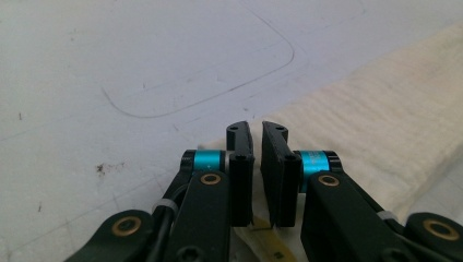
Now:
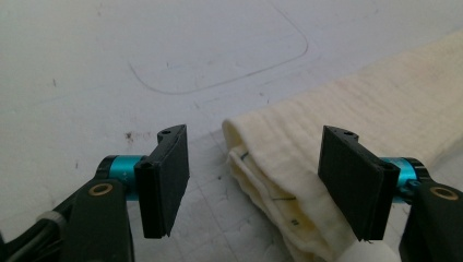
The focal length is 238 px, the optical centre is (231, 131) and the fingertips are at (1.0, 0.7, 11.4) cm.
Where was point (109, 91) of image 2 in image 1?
[80, 120]
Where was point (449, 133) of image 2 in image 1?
[450, 138]
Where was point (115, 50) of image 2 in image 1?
[88, 76]
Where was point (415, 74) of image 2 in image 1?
[410, 72]
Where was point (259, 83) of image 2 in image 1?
[243, 97]
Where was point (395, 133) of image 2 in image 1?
[389, 142]
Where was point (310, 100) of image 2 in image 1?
[292, 114]
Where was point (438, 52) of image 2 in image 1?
[434, 47]
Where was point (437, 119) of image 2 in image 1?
[436, 122]
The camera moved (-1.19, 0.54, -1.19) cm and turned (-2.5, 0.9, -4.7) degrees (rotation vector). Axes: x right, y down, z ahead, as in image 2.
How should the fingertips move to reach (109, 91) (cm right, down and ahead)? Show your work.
In image 1: (80, 120)
Lens distortion: small
With the camera's turn undone = (80, 120) rotated by (2.5, -0.9, 4.7) degrees = (76, 97)
Disparity in x = 76 - 109 = -33 px
Pixels from centre = 76 - 231 = -155 px
Depth = (focal length * move right - pixels from centre * move ahead) / disparity = (238 * (-1.19) - (-155) * (-1.19)) / (-33) = (-283.22 - 184.45) / (-33) = -467.67 / (-33) = 14.2 cm
Right of the camera = (x - centre x) * depth / focal length = (109 - 231) * 14.2 / 238 = -7.3 cm
Down from the camera = (y - centre y) * depth / focal length = (91 - 131) * 14.2 / 238 = -2.4 cm
From the fingertips = (right, down, depth) - fingertips = (-7.3, -2.4, 14.2) - (1.0, 0.7, 11.4) = (-8.3, -3.1, 2.8) cm
Would closing now pinch that exact spot? no
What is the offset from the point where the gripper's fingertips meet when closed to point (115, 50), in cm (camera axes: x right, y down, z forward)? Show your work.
In image 1: (88, 76)
Lens distortion: small
With the camera's turn undone = (88, 76) rotated by (2.5, -0.9, 4.7) degrees = (87, 52)
Disparity in x = 87 - 115 = -28 px
Pixels from centre = 87 - 231 = -144 px
Depth = (focal length * move right - pixels from centre * move ahead) / disparity = (238 * (-1.19) - (-144) * (-1.19)) / (-28) = (-283.22 - 171.36) / (-28) = -454.58 / (-28) = 16.2 cm
Right of the camera = (x - centre x) * depth / focal length = (115 - 231) * 16.2 / 238 = -7.9 cm
Down from the camera = (y - centre y) * depth / focal length = (50 - 131) * 16.2 / 238 = -5.5 cm
From the fingertips = (right, down, depth) - fingertips = (-7.9, -5.5, 16.2) - (1.0, 0.7, 11.4) = (-8.9, -6.2, 4.8) cm
Would closing now pinch that exact spot? no
